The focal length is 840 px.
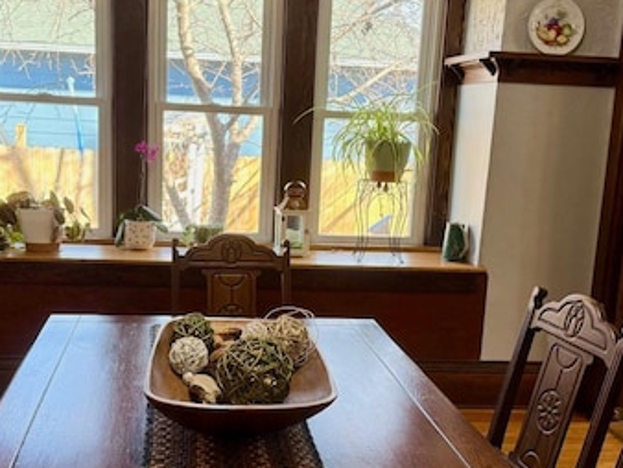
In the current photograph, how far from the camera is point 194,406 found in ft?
4.47

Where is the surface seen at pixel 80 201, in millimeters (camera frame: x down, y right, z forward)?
(-154, -1115, 3997)

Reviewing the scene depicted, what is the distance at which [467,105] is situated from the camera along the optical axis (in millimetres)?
4053

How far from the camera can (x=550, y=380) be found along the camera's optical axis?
1869 millimetres

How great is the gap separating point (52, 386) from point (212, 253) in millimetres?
984

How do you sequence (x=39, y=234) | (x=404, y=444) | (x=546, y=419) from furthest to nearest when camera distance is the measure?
1. (x=39, y=234)
2. (x=546, y=419)
3. (x=404, y=444)

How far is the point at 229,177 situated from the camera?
13.5ft

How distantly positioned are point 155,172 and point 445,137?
142 cm

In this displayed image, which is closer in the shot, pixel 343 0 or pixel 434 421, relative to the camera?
pixel 434 421

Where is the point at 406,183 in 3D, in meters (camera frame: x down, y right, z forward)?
(-0.25, 0.47, 4.21)

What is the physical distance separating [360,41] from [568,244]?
53.9 inches

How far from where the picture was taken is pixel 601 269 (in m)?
3.86

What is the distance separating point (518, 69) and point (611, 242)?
0.88m

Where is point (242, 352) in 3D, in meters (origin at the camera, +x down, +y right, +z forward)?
(0.21, -0.12, 1.44)

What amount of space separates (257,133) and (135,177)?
627 mm

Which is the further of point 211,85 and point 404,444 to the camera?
point 211,85

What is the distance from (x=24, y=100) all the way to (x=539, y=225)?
95.8 inches

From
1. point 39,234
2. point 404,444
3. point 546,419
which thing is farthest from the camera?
point 39,234

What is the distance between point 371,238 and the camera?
422cm

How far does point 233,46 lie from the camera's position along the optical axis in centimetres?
402

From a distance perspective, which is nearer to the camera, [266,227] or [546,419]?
[546,419]

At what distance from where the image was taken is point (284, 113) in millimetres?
4058

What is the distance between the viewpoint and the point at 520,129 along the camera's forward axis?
148 inches
